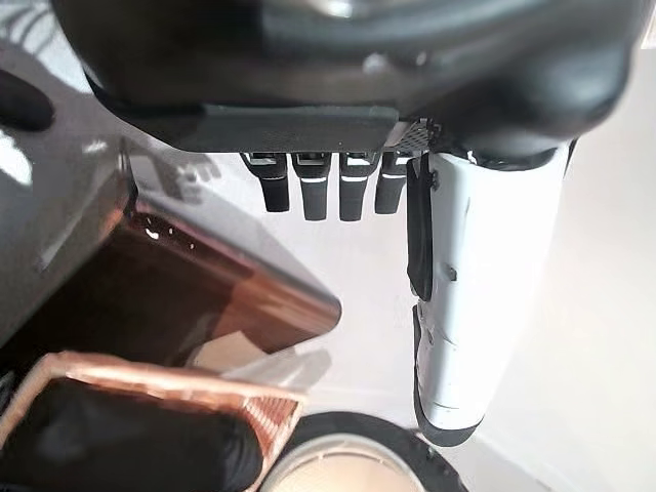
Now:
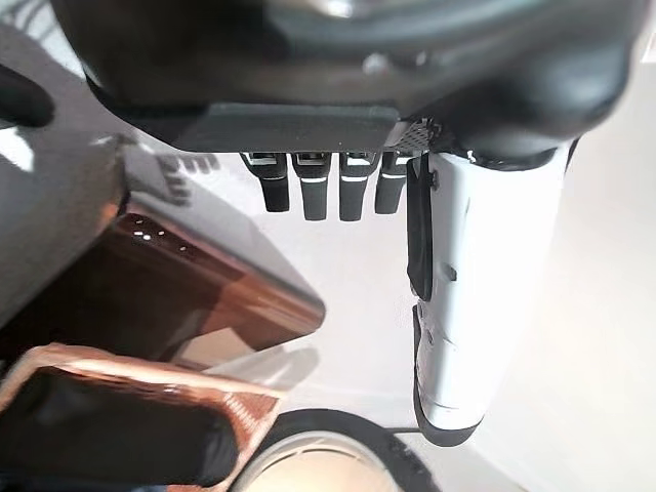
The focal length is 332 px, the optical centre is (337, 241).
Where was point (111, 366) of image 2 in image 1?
[126, 373]
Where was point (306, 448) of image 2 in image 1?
[327, 452]
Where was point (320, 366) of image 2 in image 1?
[331, 368]
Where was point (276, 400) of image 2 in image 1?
[296, 403]
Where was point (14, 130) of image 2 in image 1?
[14, 135]
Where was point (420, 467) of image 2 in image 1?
[446, 468]
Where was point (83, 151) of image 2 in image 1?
[85, 155]
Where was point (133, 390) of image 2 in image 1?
[150, 398]
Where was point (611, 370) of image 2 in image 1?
[627, 359]
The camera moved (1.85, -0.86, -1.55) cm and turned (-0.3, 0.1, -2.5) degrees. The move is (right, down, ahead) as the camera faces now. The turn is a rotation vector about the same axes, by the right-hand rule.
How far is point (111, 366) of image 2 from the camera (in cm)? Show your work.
In image 1: (126, 373)
Lens distortion: small
Corrected for the turn = (126, 373) rotated by (0.3, -0.1, 2.5) degrees = (120, 362)
Parallax in x = 120 − 111 = 9 px, too small to triangulate
Estimated depth ≈ 25.9 cm
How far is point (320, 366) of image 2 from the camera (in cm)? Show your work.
In image 1: (331, 368)
Lens distortion: small
Corrected for the turn = (331, 368) rotated by (0.3, -0.1, 2.5) degrees = (325, 366)
Parallax in x = 325 − 320 = 5 px, too small to triangulate
Estimated depth ≈ 101.2 cm
